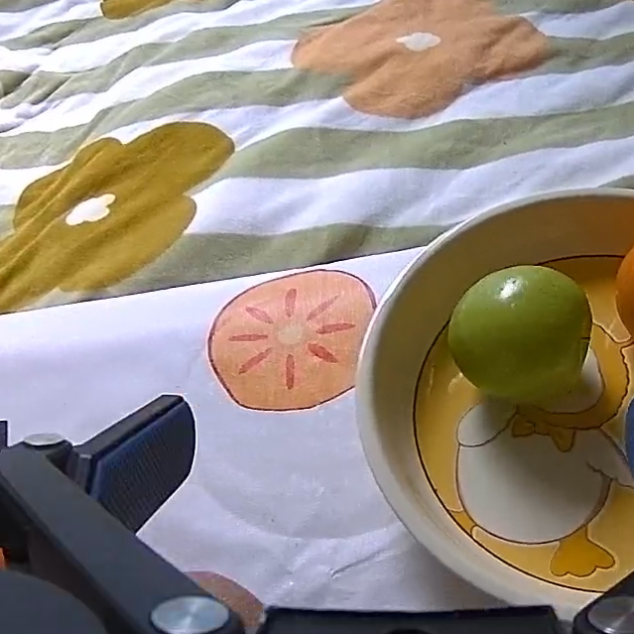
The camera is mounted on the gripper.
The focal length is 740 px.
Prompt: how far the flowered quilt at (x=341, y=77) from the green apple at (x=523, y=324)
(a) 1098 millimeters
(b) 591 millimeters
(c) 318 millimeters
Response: (b) 591 millimeters

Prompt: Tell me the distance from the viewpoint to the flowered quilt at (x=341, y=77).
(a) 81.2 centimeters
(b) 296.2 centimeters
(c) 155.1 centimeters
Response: (a) 81.2 centimeters

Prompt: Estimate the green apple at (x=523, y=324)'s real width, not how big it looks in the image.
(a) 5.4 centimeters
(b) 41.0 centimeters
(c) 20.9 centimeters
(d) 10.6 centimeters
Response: (a) 5.4 centimeters

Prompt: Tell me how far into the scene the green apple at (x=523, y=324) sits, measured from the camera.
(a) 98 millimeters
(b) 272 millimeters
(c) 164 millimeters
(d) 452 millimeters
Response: (b) 272 millimeters

